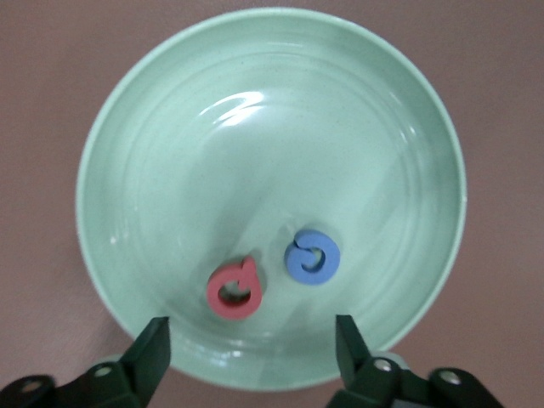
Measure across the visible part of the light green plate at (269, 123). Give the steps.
True span ~ 19.5 cm
Edge pixels: (97, 290), (442, 105)
Apparent span = sqrt((442 - 97)**2 + (290 - 105)**2) = 391 px
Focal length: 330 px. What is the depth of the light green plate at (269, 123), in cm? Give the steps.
Depth = focal length * true span / apparent span = 330 * 19.5 / 391 = 16.5 cm
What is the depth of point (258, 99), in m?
0.17
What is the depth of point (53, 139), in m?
0.17
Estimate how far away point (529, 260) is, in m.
0.22
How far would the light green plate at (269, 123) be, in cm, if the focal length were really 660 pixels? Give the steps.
Depth = focal length * true span / apparent span = 660 * 19.5 / 391 = 32.9 cm
